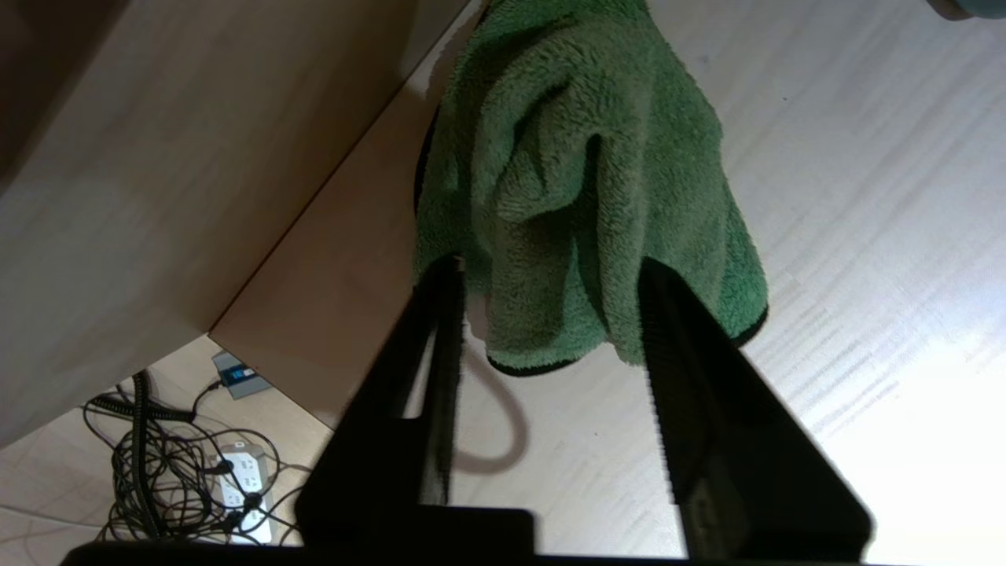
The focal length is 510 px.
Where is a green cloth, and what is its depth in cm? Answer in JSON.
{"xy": [574, 183], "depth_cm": 14.2}
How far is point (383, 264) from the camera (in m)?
0.227
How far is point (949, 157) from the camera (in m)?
0.224
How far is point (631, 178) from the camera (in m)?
0.132
